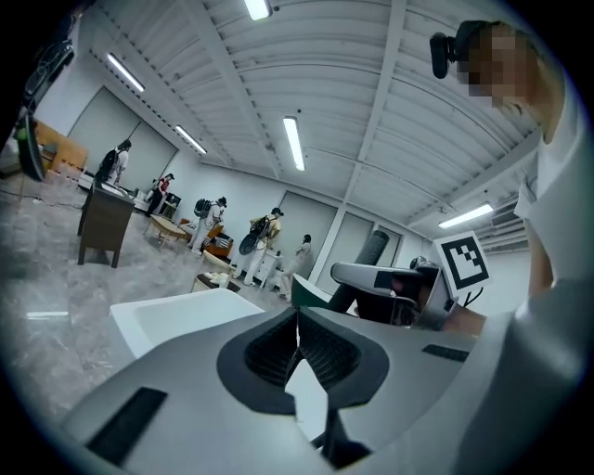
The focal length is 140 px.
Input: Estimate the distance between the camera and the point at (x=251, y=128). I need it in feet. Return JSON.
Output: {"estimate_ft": 6.9}
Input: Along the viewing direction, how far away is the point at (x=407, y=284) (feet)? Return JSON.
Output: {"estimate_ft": 0.4}
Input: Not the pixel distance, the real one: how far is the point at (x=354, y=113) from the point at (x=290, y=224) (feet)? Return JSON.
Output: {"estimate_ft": 9.4}
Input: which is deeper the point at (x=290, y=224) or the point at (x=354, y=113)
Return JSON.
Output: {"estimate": "point at (x=290, y=224)"}
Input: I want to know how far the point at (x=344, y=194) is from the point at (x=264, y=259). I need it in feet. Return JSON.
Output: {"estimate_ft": 8.5}
